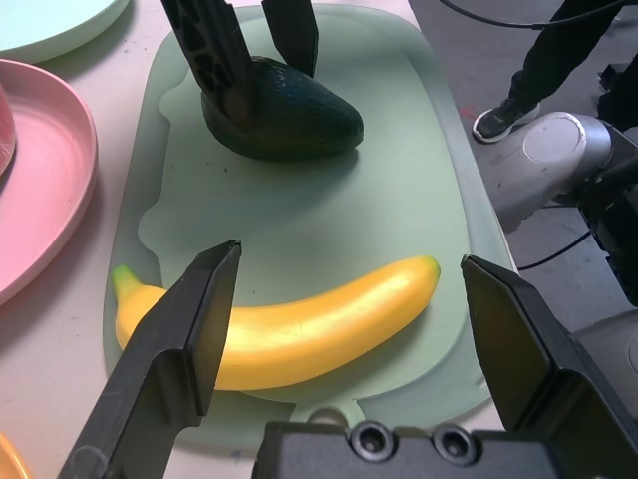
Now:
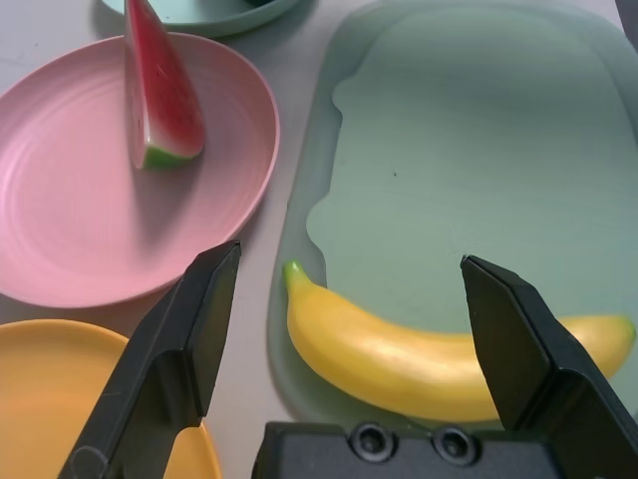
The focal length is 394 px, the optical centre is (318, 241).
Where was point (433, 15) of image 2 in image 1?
[252, 24]
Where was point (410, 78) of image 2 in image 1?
hidden
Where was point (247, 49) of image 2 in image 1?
[66, 71]
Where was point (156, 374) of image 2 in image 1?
on the gripper
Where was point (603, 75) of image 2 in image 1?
[402, 61]
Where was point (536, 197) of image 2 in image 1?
[358, 169]
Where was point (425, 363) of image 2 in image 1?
[249, 335]
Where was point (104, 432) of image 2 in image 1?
on the gripper
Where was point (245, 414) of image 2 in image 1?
hidden
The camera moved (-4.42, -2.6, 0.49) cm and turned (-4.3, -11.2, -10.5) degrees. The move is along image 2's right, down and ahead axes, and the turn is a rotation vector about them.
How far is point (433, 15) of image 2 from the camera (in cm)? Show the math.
Same point in image 1: (252, 24)
Lens distortion: small
Without the rotation = (252, 24) rotated by (4.3, 11.2, 10.5) degrees = (373, -17)
Shift in x = 373 - 433 = -60 px
Pixels from centre = 373 - 318 = 55 px
Depth = (focal length * move right - pixels from centre * move ahead) / shift = (394 * (-4.42) - 55 * 0.49) / (-60) = (-1741.48 - 26.95) / (-60) = -1768.43 / (-60) = 29.5 cm
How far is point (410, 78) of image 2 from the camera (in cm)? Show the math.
Same point in image 1: hidden, so can't triangulate
Depth: about 26.3 cm
